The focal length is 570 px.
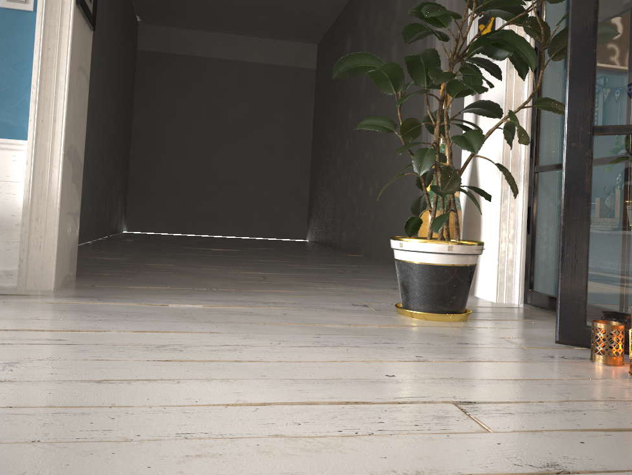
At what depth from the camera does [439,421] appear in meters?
1.05

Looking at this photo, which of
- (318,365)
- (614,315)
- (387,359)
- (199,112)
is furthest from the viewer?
(199,112)

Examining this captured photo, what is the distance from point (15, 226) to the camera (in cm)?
229

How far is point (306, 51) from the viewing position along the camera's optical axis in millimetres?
8530

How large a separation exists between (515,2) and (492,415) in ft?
5.27

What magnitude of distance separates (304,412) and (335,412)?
56 mm

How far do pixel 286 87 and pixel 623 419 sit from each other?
7.90 meters

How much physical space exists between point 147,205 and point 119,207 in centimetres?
81

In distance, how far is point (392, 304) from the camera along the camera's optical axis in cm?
246

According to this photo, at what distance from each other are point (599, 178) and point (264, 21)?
6743 millimetres

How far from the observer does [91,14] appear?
257cm

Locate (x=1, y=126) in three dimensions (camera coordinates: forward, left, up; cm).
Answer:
(227, 127, 45)

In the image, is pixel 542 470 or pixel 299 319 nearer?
pixel 542 470

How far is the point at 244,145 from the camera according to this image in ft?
27.6

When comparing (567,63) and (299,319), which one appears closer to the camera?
(567,63)

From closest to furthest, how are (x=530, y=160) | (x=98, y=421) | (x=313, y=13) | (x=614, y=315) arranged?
(x=98, y=421) < (x=614, y=315) < (x=530, y=160) < (x=313, y=13)

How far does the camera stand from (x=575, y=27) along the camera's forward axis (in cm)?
171

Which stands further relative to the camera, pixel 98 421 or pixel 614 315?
pixel 614 315

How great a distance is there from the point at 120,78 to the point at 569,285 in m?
6.16

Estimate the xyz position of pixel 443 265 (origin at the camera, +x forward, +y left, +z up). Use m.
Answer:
(2.07, -0.46, -0.10)

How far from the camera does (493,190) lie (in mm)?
2758

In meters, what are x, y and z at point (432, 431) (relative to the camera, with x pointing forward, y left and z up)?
(0.99, -0.20, -0.33)

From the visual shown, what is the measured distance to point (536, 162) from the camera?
105 inches
